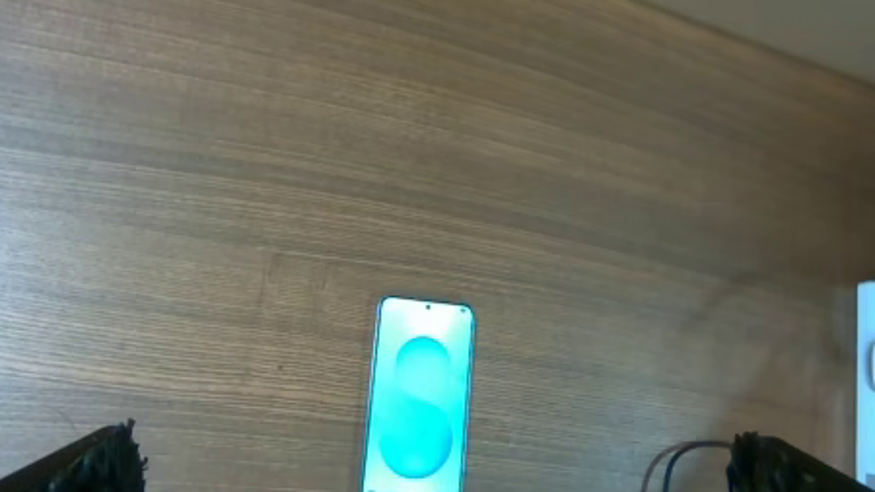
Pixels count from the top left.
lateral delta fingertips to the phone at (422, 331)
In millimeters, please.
18 mm to the left

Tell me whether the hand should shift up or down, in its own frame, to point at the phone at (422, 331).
Down

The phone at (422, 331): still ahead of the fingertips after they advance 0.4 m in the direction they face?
No

